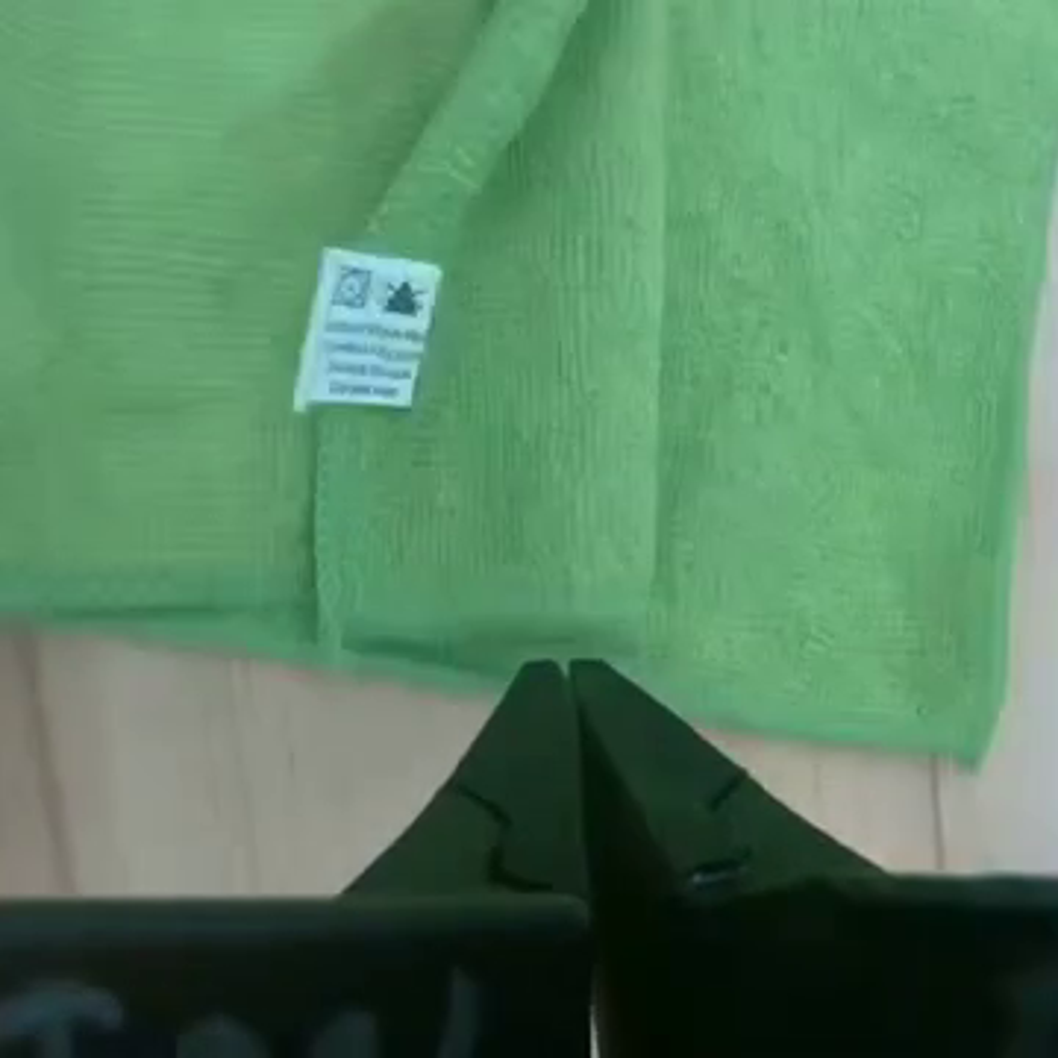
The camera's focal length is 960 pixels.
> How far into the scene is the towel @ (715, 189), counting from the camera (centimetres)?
15.6
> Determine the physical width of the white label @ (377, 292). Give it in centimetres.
1.7
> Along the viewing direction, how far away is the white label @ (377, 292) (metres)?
0.141
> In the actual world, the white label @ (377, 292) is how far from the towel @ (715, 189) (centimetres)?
6.0
